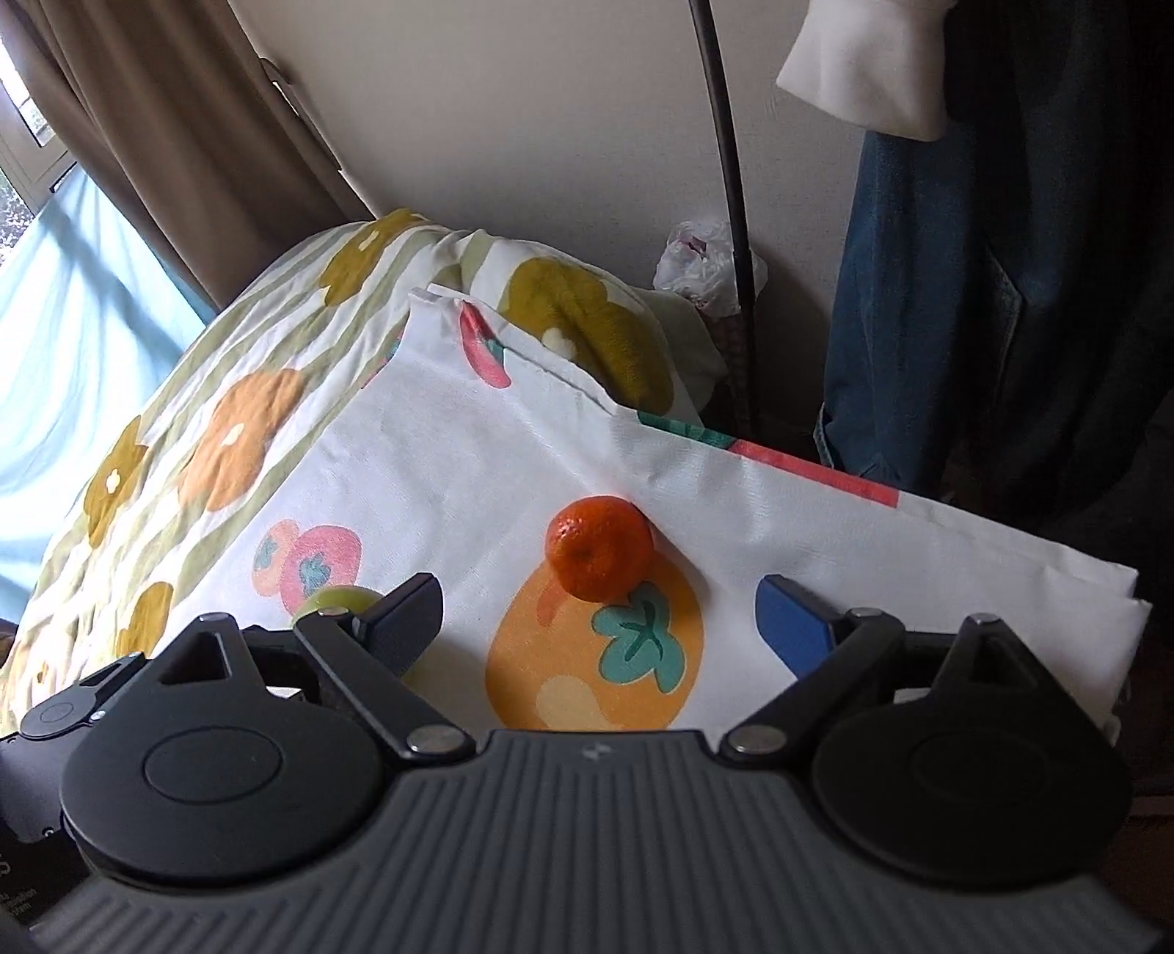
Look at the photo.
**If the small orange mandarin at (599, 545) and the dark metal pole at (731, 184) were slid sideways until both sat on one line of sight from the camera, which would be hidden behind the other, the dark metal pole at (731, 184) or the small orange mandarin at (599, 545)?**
The dark metal pole

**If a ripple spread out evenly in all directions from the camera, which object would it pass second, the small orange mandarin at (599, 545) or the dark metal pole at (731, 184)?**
The dark metal pole

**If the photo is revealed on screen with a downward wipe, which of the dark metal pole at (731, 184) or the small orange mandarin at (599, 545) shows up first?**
The dark metal pole

